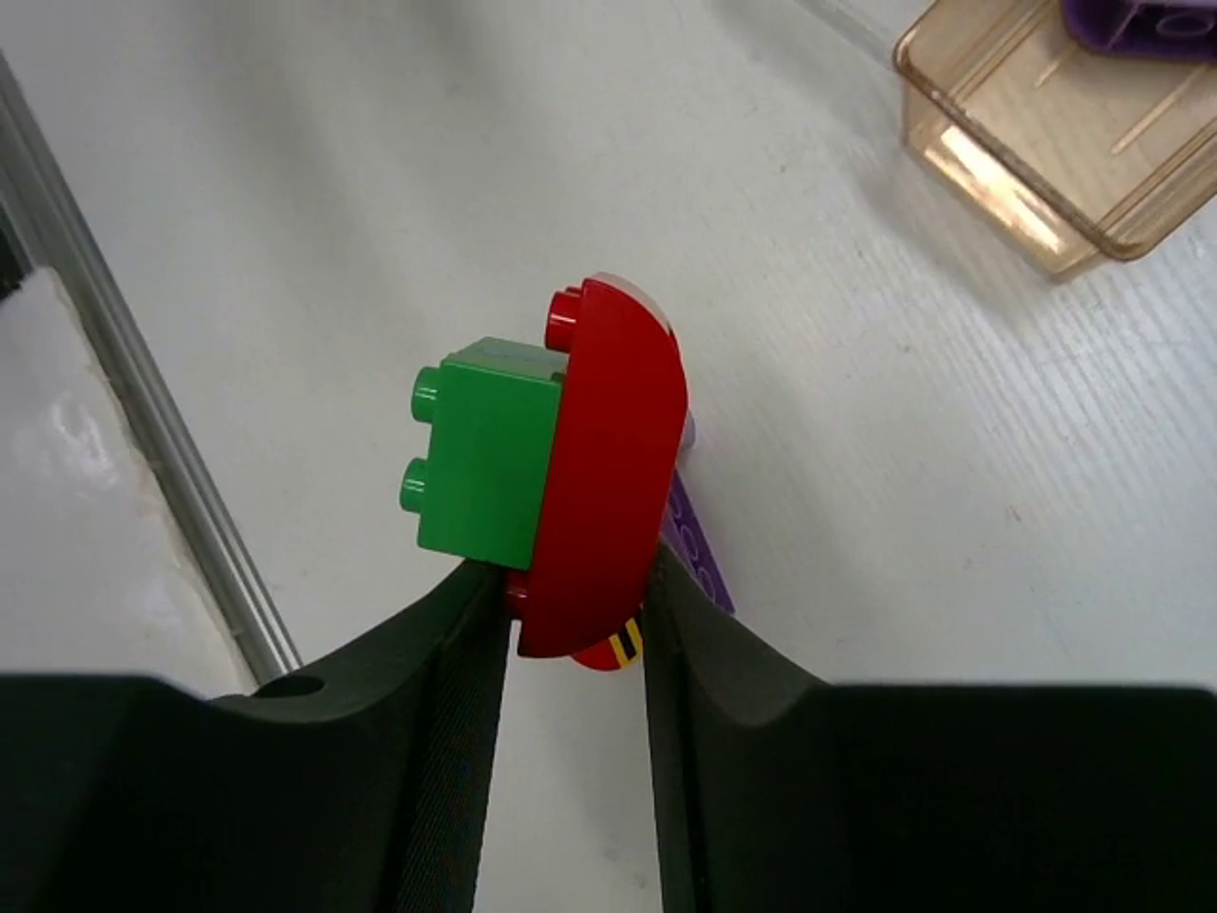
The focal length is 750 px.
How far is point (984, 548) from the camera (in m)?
0.25
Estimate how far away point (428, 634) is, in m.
0.09
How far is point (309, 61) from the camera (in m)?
0.32
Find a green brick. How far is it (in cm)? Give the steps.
Position in the image: (487, 404)
Opposite edges: (431, 440), (549, 461)
Size in the image = √((549 − 431)² + (461 − 440)²) = 120 px
Actual size ≈ 1.9 cm
Depth = focal length × actual size / size in the image = 750 × 1.9 / 120 = 11.9 cm
